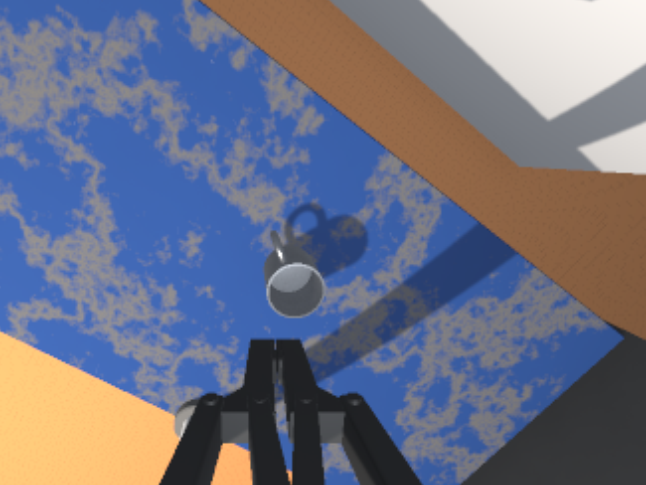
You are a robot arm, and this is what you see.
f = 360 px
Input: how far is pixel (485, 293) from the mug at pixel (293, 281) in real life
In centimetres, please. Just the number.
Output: 30.5
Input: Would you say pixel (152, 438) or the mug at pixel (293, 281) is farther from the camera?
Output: pixel (152, 438)
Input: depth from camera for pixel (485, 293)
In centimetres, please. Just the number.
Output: 61.1
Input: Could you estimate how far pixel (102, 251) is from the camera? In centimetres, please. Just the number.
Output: 47.1
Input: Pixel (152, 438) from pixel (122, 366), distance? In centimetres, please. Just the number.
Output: 95.4
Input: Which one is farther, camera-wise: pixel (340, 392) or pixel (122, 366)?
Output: pixel (340, 392)
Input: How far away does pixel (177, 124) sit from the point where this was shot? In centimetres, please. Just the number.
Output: 46.0
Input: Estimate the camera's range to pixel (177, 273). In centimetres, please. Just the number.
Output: 50.1
